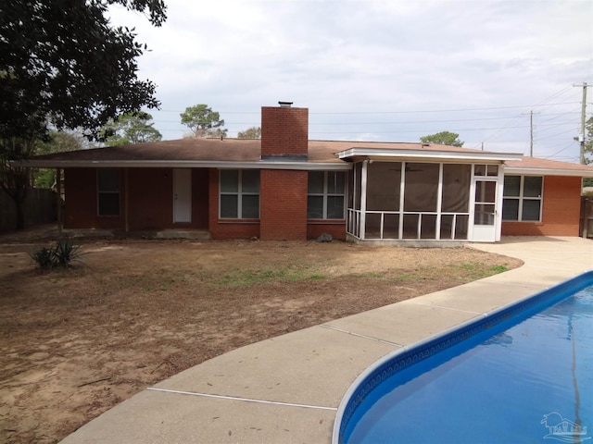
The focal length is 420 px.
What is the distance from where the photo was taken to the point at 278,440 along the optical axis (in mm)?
2840

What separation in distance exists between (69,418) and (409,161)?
40.8 ft

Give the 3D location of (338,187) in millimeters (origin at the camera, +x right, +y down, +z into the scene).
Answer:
(1581, -1303, 15719)

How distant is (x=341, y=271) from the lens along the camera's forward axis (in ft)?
31.2

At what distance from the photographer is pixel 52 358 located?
14.3 ft

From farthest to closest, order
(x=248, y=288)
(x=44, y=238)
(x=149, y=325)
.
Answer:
1. (x=44, y=238)
2. (x=248, y=288)
3. (x=149, y=325)

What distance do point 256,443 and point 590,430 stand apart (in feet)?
10.4

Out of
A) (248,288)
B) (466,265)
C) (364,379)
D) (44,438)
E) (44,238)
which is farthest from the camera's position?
(44,238)

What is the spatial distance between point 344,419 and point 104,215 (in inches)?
580

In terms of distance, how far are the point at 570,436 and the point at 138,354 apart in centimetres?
424

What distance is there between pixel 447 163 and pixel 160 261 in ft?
31.7

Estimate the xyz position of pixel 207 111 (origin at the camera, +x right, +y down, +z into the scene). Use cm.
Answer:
(-1324, -1640, 6206)

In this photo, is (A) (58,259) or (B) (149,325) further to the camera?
(A) (58,259)

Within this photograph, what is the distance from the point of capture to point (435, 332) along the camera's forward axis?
5.23 metres

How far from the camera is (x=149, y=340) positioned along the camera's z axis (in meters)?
4.93

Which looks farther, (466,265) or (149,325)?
(466,265)

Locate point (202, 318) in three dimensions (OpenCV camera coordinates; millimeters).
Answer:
(-1309, 1348, 5836)

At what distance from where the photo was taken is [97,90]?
9945 mm

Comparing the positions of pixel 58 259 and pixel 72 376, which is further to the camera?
pixel 58 259

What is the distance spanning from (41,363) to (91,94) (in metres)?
7.69

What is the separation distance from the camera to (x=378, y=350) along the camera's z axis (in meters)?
4.59

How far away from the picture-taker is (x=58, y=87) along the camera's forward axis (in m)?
10.3

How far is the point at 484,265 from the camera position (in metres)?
10.5
